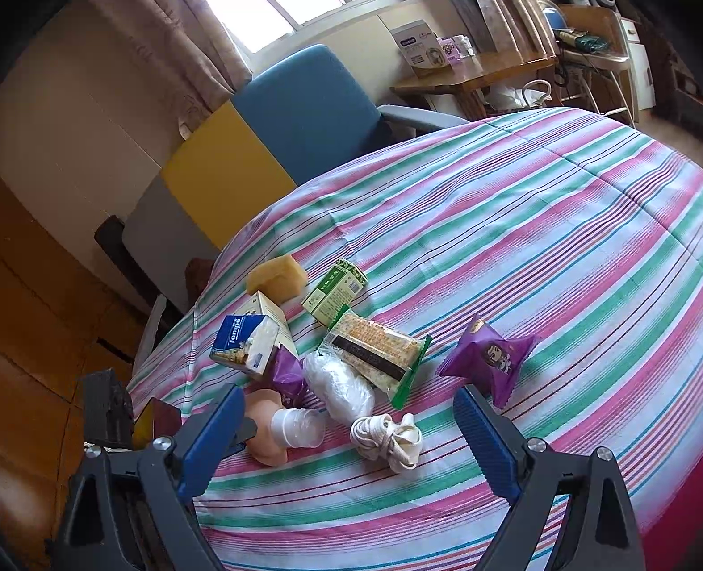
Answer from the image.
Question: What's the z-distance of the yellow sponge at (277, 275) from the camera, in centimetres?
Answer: 29.8 cm

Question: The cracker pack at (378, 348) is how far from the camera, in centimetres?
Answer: 19.6 cm

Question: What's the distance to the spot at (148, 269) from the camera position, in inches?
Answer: 35.9 in

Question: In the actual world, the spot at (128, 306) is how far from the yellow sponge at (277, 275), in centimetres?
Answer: 154.2 cm

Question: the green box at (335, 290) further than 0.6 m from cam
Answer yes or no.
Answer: no

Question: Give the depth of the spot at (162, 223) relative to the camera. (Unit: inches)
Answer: 33.0 in

